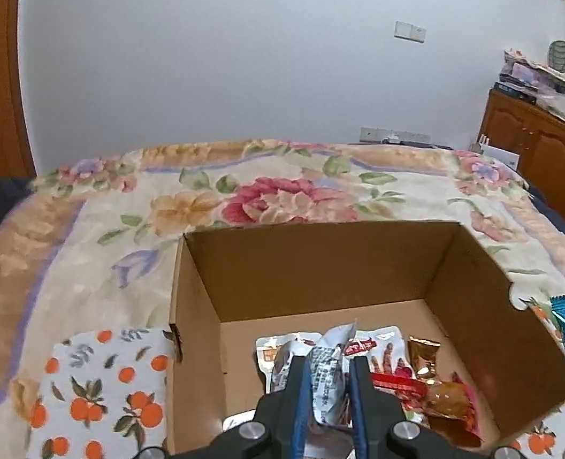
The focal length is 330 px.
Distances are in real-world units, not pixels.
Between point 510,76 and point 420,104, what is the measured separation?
1.971ft

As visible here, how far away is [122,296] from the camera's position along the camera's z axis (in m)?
0.43

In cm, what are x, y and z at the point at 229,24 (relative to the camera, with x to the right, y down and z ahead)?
(-27.7, -95.5, 129.7)

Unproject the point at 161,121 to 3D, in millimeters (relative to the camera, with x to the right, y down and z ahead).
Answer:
(-610, -551, 1506)

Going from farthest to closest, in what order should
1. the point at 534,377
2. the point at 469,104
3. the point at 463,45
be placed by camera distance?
the point at 469,104 > the point at 463,45 > the point at 534,377

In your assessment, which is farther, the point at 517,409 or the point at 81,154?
the point at 81,154

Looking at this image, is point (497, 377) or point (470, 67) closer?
point (497, 377)

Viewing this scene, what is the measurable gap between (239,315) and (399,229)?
0.664ft

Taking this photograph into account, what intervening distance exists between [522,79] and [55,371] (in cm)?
211.7

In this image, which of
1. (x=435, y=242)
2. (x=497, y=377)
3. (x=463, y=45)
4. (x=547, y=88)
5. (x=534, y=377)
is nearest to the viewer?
(x=534, y=377)

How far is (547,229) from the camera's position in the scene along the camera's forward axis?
2.170 feet

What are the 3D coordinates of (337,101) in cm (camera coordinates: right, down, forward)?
(25.9, -66.7, 159.0)

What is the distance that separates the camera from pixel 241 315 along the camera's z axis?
0.37 metres

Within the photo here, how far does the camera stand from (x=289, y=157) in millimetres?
815

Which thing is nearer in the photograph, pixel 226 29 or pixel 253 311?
pixel 253 311

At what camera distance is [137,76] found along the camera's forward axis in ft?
4.43

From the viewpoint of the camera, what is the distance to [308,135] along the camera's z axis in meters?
1.68

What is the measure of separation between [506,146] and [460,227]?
5.295 feet

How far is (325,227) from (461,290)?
178mm

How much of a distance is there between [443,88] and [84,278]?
6.075 feet

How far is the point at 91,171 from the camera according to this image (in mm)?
724

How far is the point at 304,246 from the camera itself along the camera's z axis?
0.33 meters

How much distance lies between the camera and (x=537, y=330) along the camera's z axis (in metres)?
0.22
